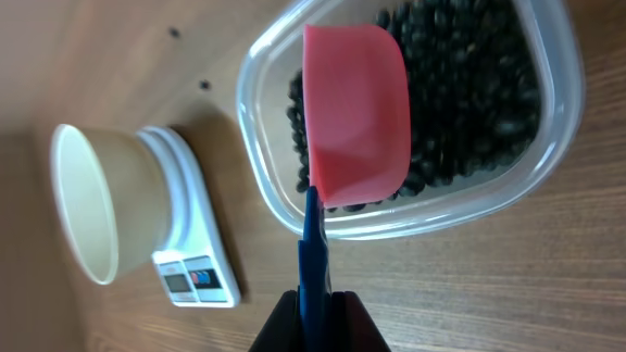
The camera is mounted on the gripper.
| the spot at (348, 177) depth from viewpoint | 0.122 m |
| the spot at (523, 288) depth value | 0.192 m |
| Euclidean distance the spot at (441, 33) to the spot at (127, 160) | 0.299 m |
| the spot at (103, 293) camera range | 0.745 m |
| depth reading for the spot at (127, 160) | 0.338 m |
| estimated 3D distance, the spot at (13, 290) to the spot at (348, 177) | 1.122 m |
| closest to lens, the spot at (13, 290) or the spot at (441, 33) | the spot at (441, 33) |
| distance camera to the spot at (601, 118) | 0.157 m |
